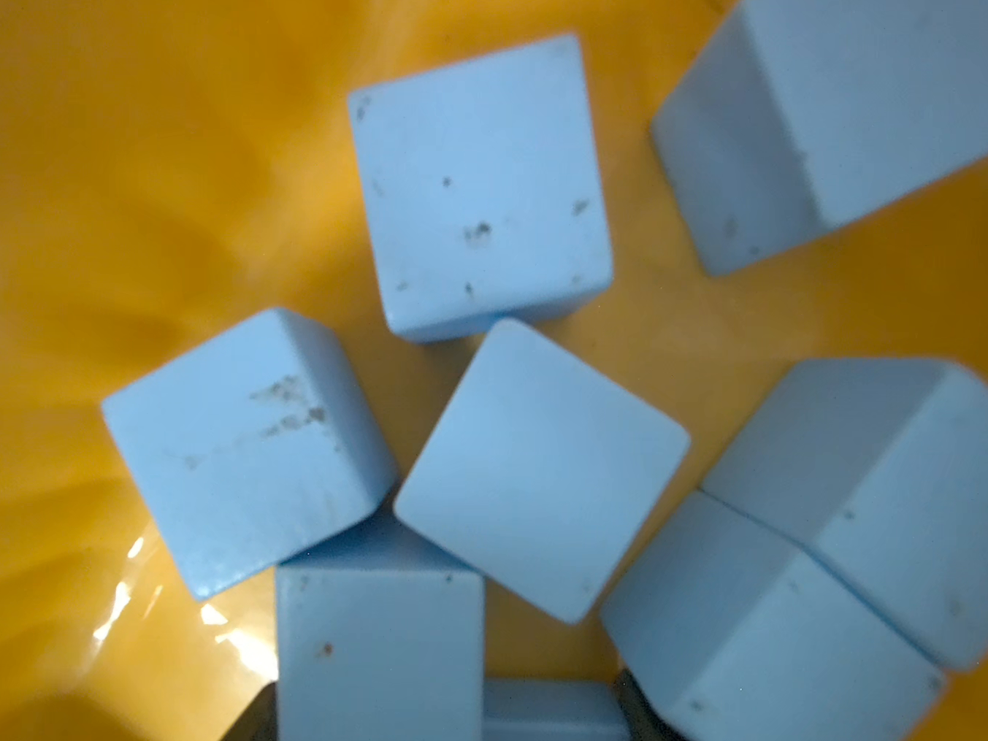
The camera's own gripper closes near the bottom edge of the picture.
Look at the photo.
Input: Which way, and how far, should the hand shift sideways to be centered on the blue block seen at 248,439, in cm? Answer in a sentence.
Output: For the fingers to line up with the blue block seen at 248,439, the hand should shift 2.8 cm to the left.
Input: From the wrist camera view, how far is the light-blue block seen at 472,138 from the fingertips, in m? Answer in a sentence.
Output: Right now, the light-blue block seen at 472,138 is 0.091 m from the gripper tips.
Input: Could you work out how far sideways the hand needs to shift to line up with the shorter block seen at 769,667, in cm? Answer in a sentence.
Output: To line the gripper up with the shorter block seen at 769,667, it needs to move 4.3 cm to the right.
